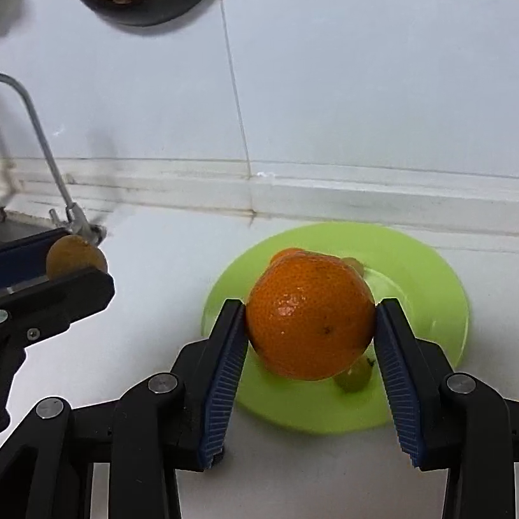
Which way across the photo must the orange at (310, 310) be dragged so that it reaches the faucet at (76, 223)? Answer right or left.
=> left
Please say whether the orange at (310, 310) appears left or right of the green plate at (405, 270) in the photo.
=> left
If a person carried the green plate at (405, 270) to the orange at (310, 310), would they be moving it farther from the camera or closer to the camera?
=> closer
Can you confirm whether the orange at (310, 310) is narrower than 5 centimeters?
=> yes
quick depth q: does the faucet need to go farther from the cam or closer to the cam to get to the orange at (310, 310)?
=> closer
